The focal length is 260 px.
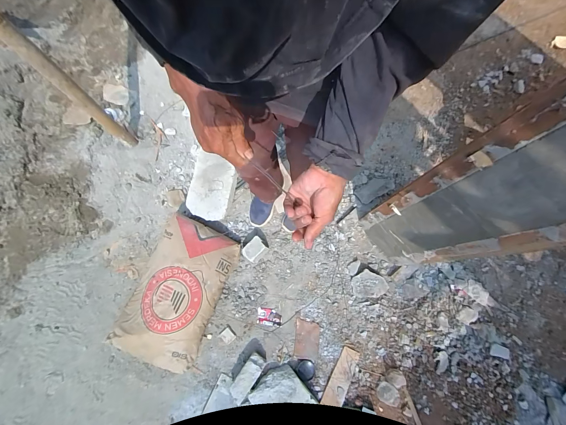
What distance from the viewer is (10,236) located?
1.106 m

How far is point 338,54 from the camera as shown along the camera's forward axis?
0.225 meters

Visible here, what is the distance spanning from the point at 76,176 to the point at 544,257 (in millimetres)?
2191

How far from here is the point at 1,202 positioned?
3.573ft

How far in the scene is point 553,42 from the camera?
143.7 cm

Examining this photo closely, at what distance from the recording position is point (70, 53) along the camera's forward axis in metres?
1.379

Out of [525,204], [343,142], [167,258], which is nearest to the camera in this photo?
[343,142]

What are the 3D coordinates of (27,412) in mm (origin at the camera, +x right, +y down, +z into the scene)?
(-996, 780, 1001)

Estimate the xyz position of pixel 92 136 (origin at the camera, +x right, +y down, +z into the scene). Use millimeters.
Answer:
(-924, -366, 1245)

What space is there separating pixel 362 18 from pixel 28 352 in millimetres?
1515

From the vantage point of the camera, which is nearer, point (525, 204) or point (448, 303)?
point (525, 204)

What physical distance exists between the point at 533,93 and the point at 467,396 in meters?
1.520

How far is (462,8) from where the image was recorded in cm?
22.7

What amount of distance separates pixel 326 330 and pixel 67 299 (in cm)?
110.2

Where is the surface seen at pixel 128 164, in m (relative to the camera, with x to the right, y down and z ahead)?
(-0.755, -0.235, 1.254)

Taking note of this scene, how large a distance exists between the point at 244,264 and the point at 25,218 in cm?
98.3

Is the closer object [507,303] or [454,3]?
[454,3]

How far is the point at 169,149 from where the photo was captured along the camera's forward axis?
131.9 centimetres

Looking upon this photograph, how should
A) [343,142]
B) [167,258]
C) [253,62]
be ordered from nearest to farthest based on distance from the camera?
[253,62], [343,142], [167,258]

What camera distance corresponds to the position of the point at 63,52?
1366 mm

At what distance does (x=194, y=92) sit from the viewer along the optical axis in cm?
36.8

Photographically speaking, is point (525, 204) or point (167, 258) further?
point (167, 258)

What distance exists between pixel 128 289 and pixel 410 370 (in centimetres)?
127.4
